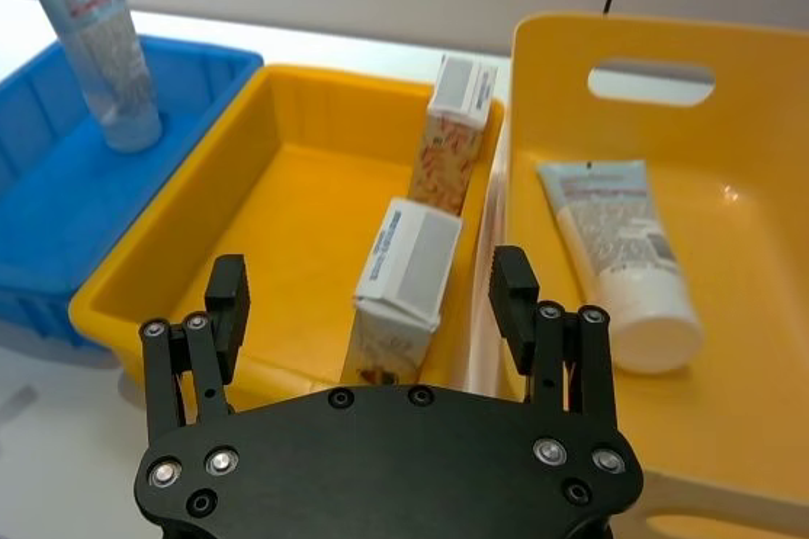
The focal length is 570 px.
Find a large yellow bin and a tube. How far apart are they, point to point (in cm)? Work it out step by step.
Large yellow bin: at (291, 183), depth ~ 42.1 cm
Tube: at (600, 199), depth ~ 37.4 cm
Offset across the image ~ 20.8 cm
Depth offset = 42.1 - 37.4 = 4.7 cm
Total distance = sqrt(offset across the image**2 + depth offset**2) = sqrt(20.8**2 + 4.7**2) = 21.3 cm
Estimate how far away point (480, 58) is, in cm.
54.8
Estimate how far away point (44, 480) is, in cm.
27.8
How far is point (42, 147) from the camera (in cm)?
44.7
